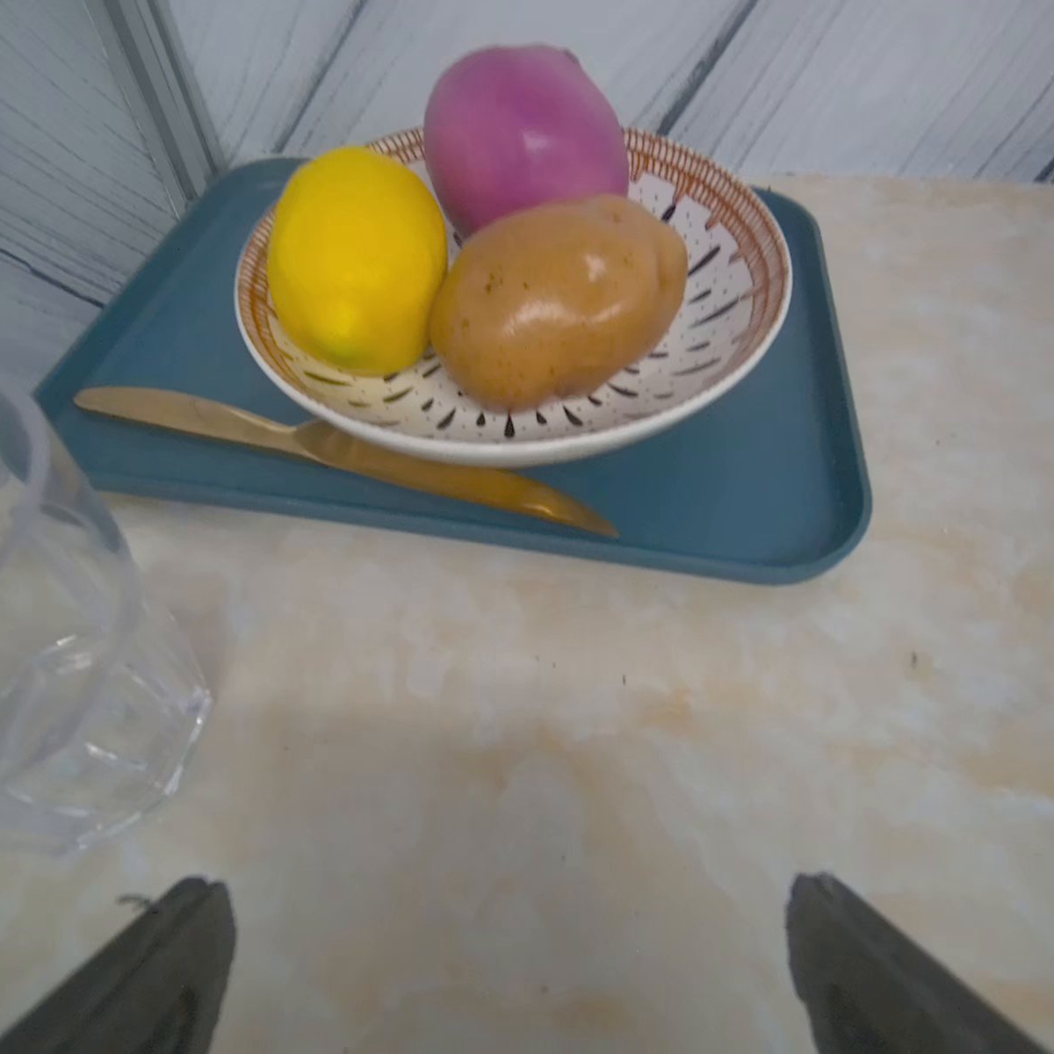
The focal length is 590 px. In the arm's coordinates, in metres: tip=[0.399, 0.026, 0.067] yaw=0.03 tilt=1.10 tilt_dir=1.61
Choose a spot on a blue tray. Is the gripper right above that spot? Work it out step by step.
Blue tray: pixel (767, 512)
Going straight down, the gripper lands at: (491, 929)
Error right in the image ≈ 0.091 m
Error up in the image ≈ 0.108 m
Image right, in the arm's axes = (cos(yaw), sin(yaw)) = (cos(0.03), sin(0.03)) = (1.000, 0.030)
Image up, in the arm's axes = (-sin(yaw), cos(yaw)) = (-0.030, 1.000)
Move = error right * image right + error up * image up = 0.091 * (1.000, 0.030) + 0.108 * (-0.030, 1.000) = (0.088, 0.111) m
New position = tip + move = (0.399, 0.026) + (0.088, 0.111) = (0.487, 0.137) m
Distance to move = sqrt(0.088^2 + 0.111^2) = 0.142 m
Lined up (within 0.02 m)? 0.142 >= 0.02, so no
